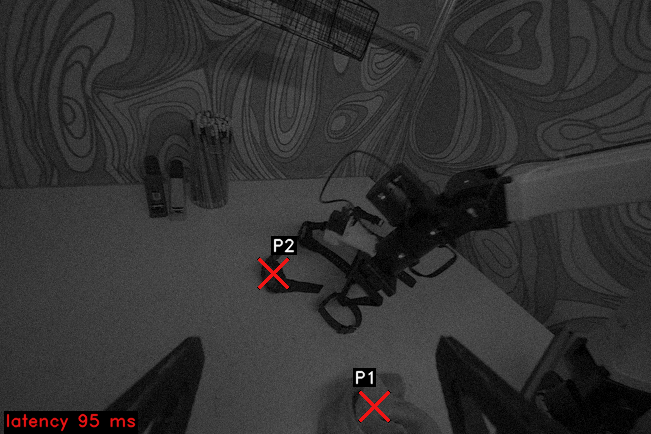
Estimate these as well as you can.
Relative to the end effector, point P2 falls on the left.
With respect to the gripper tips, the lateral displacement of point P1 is 7 centimeters right.
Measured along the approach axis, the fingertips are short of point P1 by 10 centimeters.
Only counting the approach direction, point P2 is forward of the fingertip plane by 28 centimeters.
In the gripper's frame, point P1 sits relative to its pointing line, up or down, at 24 centimeters down.
